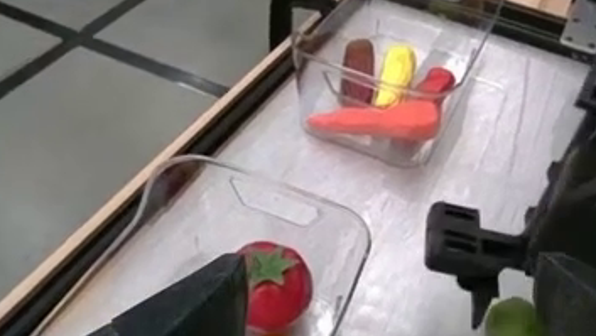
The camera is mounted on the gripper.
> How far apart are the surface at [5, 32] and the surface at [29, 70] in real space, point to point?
about 1.0 ft
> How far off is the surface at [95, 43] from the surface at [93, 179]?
about 2.5 ft
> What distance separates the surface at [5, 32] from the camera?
about 7.5 ft
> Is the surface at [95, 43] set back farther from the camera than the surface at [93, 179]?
yes
